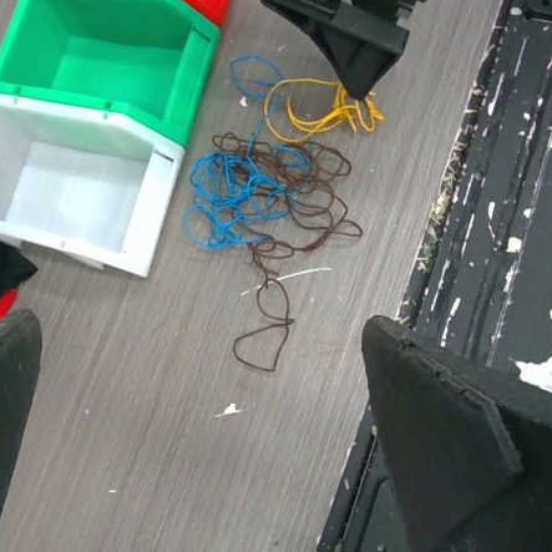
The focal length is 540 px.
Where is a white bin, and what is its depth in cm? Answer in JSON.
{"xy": [66, 171], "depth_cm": 52.7}
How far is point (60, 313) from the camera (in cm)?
49.6
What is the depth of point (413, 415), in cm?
11.1
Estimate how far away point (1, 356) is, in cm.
12.0
